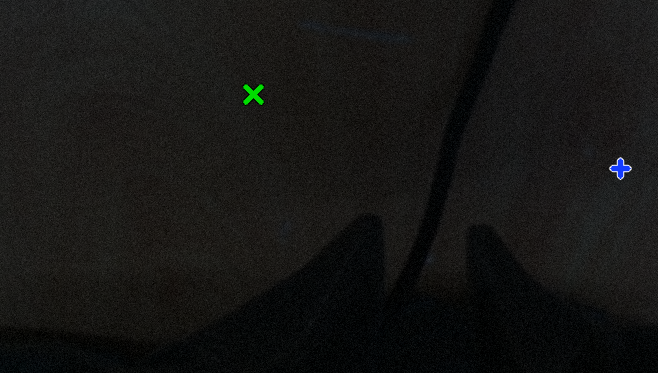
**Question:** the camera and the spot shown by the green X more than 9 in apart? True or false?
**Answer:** false

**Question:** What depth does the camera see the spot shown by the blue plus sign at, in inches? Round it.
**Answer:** 6

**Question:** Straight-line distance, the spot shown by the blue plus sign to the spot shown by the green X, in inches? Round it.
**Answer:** 4

